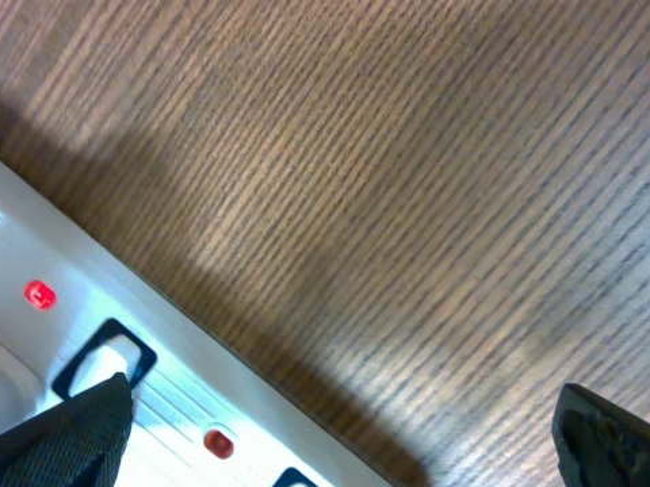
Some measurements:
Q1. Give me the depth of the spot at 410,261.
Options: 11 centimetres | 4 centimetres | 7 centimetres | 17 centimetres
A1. 11 centimetres

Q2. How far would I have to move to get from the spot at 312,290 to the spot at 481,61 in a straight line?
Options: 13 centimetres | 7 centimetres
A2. 7 centimetres

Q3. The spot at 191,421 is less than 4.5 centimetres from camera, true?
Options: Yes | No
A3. No

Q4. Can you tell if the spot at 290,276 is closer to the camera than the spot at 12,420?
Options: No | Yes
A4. No

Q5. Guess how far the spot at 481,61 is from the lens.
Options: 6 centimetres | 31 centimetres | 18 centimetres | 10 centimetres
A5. 10 centimetres

